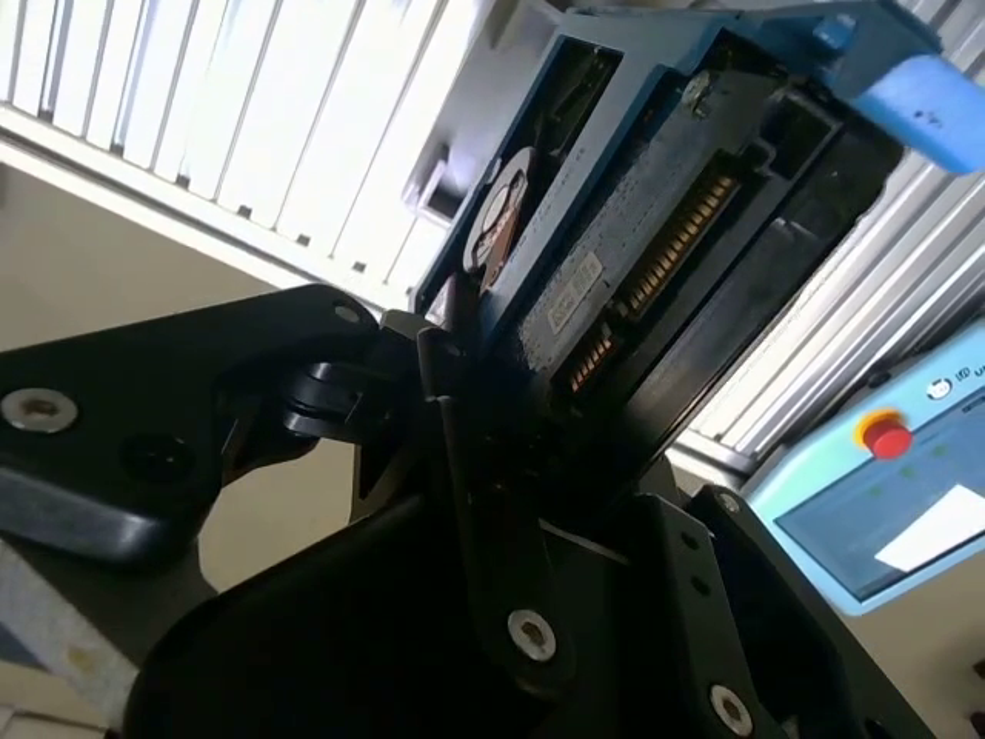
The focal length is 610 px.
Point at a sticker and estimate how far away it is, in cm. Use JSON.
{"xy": [590, 268], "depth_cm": 11.2}
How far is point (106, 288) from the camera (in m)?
1.288
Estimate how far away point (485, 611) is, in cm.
6.6
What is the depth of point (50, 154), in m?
0.377
